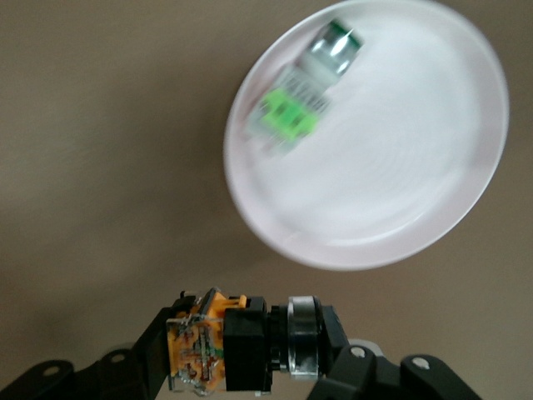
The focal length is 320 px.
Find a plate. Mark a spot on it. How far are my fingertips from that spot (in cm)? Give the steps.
Where the fingertips would meet: at (247, 318), depth ≈ 16.4 cm
Plate: at (400, 158), depth ≈ 23.4 cm
Ahead = object depth - fingertip depth = 23.4 - 16.4 = 7.0 cm
Right of the fingertips ≈ 10.8 cm
Down from the fingertips ≈ -9.1 cm
Straight-line distance = sqrt(ahead^2 + right^2 + down^2) = sqrt(7.0^2 + 10.8^2 + (-9.1)^2) = 15.8 cm
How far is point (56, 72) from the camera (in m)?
0.206
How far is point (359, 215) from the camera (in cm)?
25.4
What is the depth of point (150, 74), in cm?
20.8
